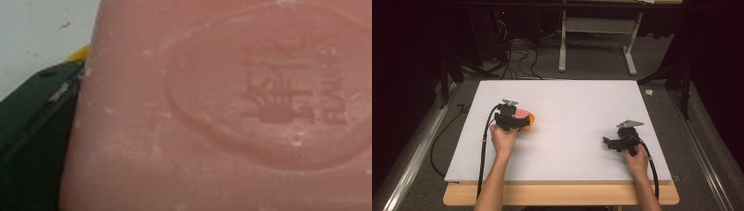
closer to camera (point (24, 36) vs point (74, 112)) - Point (74, 112)
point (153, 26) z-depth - 3.3 inches
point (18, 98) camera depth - 3.2 inches
